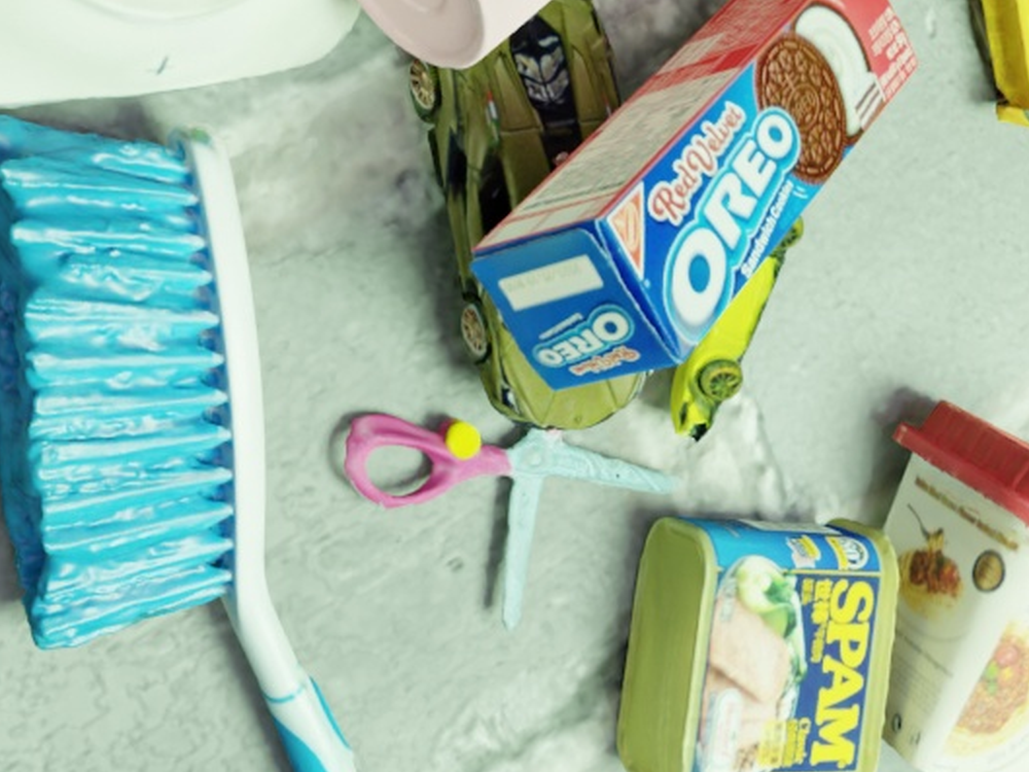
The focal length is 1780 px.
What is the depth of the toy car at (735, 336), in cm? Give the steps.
Endpoints: (802, 232), (670, 402)
Physical span: about 8.0 cm
Span in pixels = sqrt((802 - 670)^2 + (402 - 232)^2) = 215 px
Depth = focal length * physical span / span in pixels = 1780 * 8.0 / 215 = 66.2 cm
